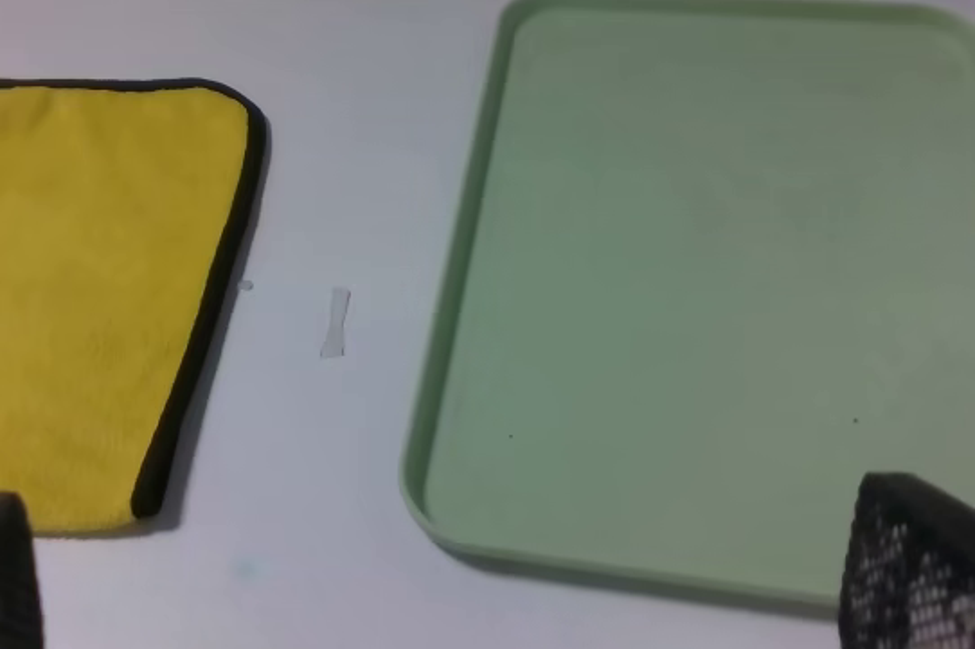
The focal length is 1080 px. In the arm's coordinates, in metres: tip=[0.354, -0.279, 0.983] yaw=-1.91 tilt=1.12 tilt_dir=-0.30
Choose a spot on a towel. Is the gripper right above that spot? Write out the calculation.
Towel: pixel (13, 295)
Where the gripper would land: below the image
Offset right in the image ≈ -0.207 m
Offset up in the image ≈ 0.283 m
Image right, in the arm's axes = (cos(yaw), sin(yaw)) = (cos(-1.91), sin(-1.91)) = (-0.333, -0.943)
Image up, in the arm's axes = (-sin(yaw), cos(yaw)) = (0.943, -0.333)
Move = offset right × image right + offset up × image up = -0.207 × (-0.333, -0.943) + 0.283 × (0.943, -0.333) = (0.336, 0.101) m
Goal = tip + move = (0.354, -0.279) + (0.336, 0.101) = (0.690, -0.178) m
Length of the move = √(0.336² + 0.101²) = 0.351 m
Lined up (within 0.02 m)? 0.351 ≥ 0.02, so no
